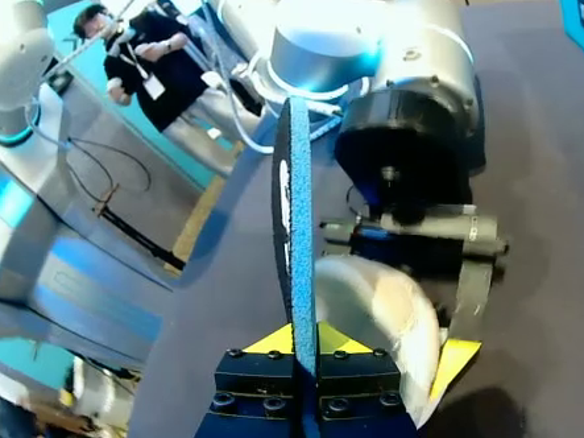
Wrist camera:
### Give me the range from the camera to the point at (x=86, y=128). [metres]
Looks like 1.634 metres.

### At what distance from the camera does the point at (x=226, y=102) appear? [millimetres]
Approximately 1345 millimetres.

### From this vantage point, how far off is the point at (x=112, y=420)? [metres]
1.249 metres, roughly.

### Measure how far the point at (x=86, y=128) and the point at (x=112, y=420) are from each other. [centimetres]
214.7 centimetres or so.

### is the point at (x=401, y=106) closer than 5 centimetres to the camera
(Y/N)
N.

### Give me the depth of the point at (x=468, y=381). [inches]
Depth: 5.3 inches.

